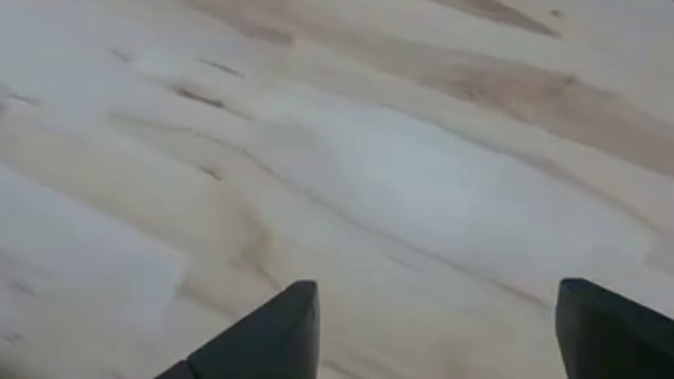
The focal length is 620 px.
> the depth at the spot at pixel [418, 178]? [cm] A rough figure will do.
32 centimetres
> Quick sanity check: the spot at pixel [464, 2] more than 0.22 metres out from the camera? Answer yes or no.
yes
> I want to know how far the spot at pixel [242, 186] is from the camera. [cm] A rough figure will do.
34 centimetres
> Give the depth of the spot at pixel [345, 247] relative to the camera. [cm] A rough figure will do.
32 centimetres
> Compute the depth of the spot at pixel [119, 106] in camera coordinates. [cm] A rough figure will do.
36 centimetres
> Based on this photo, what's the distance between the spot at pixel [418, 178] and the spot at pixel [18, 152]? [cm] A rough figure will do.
23 centimetres
